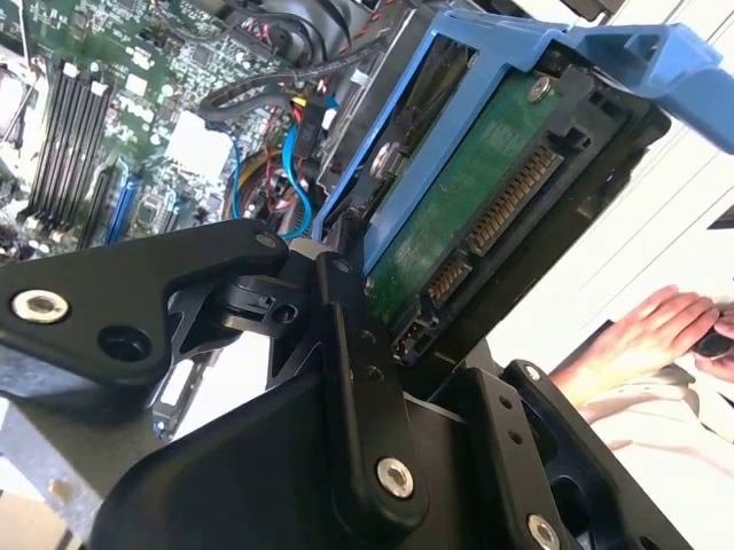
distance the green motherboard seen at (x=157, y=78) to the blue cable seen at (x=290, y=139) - 6 inches
